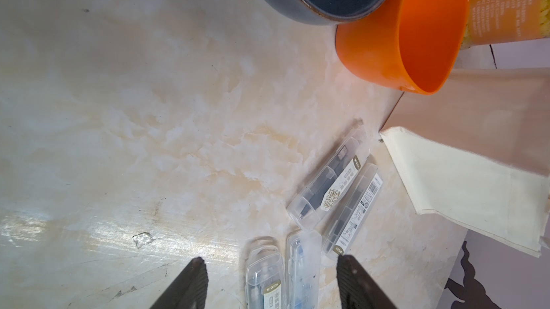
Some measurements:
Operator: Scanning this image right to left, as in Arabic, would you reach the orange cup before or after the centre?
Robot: before
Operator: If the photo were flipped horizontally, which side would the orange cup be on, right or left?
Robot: left
